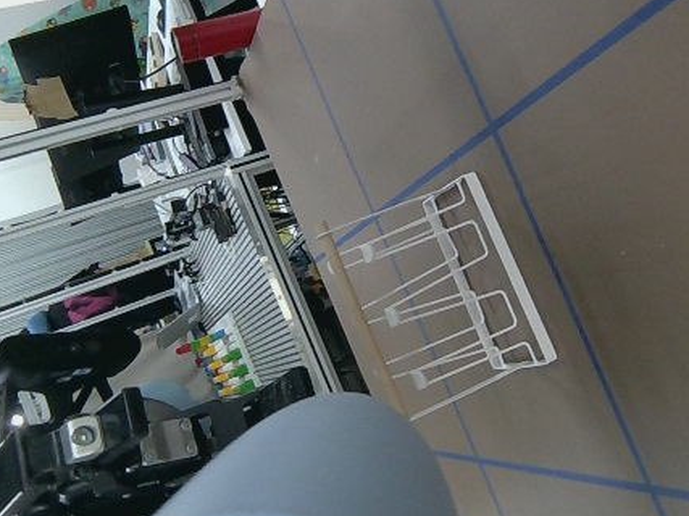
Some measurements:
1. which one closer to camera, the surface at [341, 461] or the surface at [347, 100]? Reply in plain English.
The surface at [341, 461] is closest.
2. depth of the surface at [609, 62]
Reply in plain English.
I'd say 0.579 metres.
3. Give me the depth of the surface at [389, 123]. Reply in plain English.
Around 1.013 metres.
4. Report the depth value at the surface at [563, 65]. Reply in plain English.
0.632 metres, roughly.
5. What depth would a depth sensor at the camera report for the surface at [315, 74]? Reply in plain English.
The surface at [315, 74] sits about 1.210 metres away.
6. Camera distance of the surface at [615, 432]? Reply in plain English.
I'd estimate 0.779 metres.
